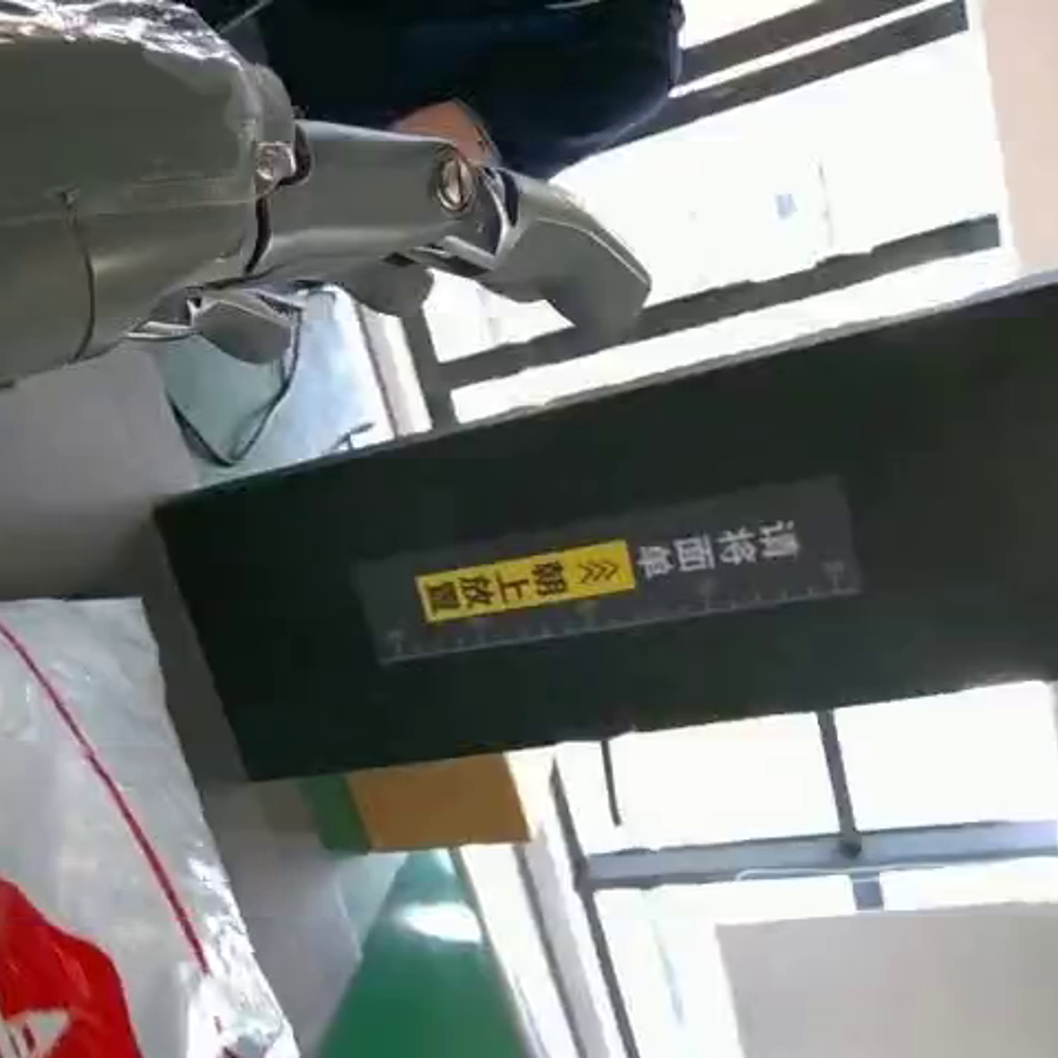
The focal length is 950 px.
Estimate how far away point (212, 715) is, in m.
0.481
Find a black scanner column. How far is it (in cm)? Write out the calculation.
Location: (697, 583)
Endpoints: (742, 359), (823, 709)
Span in pixels = √((823 − 742)² + (709 − 359)²) = 359 px
Real span ≈ 14.8 cm
Distance from the camera = focal length × real span ÷ span in pixels = 950 × 14.8 ÷ 359 = 39.2 cm
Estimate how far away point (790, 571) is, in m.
0.376
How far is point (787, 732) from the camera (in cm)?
310.7
